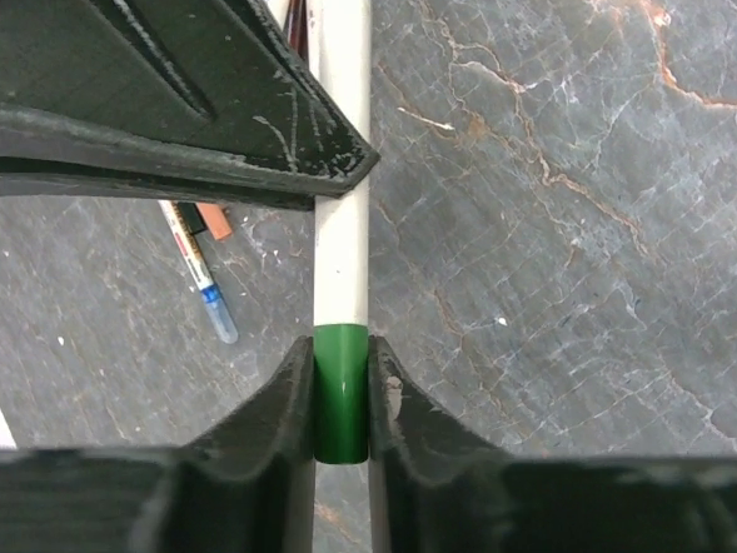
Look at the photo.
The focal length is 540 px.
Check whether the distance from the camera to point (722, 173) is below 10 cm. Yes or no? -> no
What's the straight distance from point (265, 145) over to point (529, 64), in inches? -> 8.1 in
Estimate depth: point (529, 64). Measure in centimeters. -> 26.9 cm or so.
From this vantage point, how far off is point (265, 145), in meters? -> About 0.108 m from the camera.
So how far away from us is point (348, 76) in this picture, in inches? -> I'd say 5.1 in.
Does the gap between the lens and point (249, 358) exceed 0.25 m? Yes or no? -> yes
